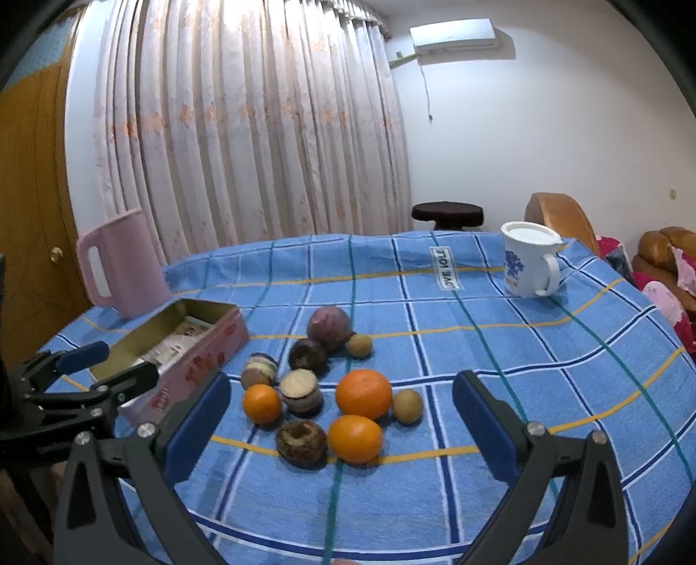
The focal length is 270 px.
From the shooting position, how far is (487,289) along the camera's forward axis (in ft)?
1.223

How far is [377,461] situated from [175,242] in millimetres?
1186

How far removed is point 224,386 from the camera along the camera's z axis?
0.100 metres

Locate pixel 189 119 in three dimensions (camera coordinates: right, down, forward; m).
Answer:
(-0.679, -0.805, 0.855)

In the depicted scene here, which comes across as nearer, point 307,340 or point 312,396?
point 312,396

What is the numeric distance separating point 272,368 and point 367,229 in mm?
2059

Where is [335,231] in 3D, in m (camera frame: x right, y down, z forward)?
(-0.034, -0.460, 1.813)

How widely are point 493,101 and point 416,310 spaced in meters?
2.537

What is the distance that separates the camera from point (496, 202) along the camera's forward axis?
2.077 m

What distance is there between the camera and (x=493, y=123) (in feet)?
5.667

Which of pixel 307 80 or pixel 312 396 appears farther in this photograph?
pixel 307 80

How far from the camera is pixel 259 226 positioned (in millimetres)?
1355

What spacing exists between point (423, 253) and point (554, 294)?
231mm

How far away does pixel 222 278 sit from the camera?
0.508 metres

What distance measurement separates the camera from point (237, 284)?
491mm

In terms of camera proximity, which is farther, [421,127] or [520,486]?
[421,127]

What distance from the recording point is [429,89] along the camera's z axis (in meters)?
1.858
